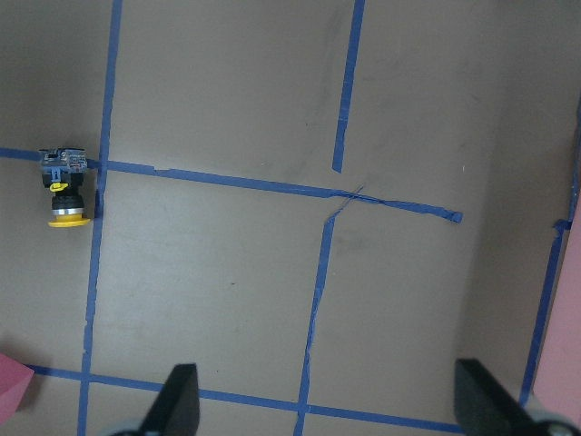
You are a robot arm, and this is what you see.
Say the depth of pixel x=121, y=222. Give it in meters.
Pixel x=121, y=222 sits about 0.447m away.
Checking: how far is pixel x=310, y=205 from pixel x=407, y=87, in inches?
My estimate is 6.1in.
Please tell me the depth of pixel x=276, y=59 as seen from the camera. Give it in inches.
Roughly 16.8in.
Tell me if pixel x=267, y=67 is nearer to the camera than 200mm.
Nope
